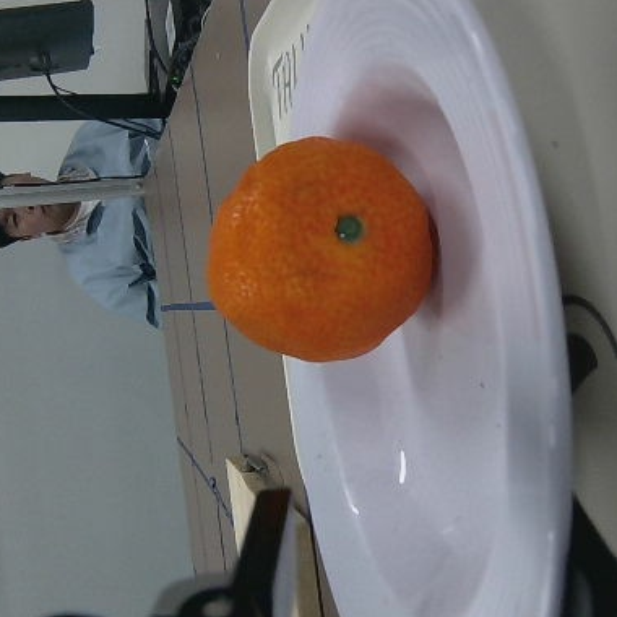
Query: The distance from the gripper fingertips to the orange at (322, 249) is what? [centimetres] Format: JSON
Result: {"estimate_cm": 8.2}
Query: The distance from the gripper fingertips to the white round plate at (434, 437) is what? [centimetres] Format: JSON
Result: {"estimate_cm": 9.1}
